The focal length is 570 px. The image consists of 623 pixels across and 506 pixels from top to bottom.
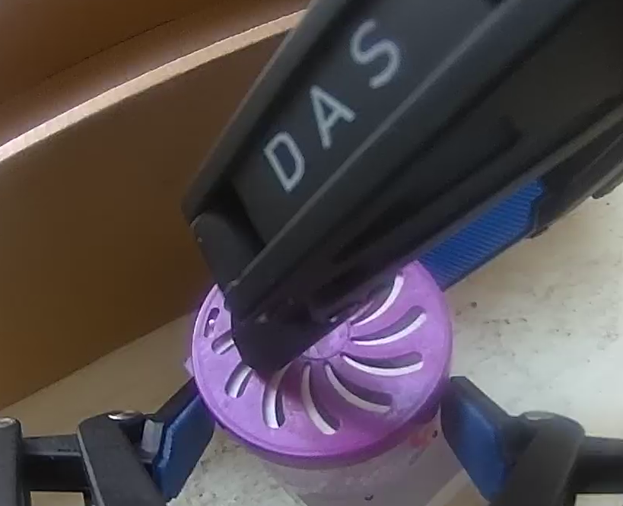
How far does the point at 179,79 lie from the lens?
164 millimetres

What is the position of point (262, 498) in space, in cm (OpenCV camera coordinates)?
(-1.8, 8.9, 19.2)

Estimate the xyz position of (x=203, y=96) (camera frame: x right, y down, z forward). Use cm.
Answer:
(-3.4, -4.9, 17.2)

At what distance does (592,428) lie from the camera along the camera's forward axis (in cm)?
19.1

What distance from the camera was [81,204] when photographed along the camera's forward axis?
0.175 m

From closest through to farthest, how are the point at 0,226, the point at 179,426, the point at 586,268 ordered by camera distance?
1. the point at 179,426
2. the point at 0,226
3. the point at 586,268

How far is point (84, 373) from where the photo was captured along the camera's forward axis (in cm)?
23.5

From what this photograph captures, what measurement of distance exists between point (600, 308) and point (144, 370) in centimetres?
19.9

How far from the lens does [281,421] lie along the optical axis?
0.401ft

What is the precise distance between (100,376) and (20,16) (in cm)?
28.5

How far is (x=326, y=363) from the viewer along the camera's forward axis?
0.129 metres

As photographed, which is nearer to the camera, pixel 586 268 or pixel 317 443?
pixel 317 443

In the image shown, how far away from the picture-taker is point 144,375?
0.764 ft

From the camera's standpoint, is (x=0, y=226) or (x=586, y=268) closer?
(x=0, y=226)

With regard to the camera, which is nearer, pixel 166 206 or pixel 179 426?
pixel 179 426

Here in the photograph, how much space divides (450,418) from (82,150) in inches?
5.13

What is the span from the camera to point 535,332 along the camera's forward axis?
22.1 centimetres

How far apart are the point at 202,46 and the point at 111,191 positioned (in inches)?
9.51

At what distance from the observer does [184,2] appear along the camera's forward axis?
0.410 metres

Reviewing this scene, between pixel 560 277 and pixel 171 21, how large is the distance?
0.346m

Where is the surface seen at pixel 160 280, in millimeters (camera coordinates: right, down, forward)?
(-60, 11, 219)

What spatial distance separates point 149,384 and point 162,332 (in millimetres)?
24

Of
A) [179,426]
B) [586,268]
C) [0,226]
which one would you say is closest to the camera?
[179,426]
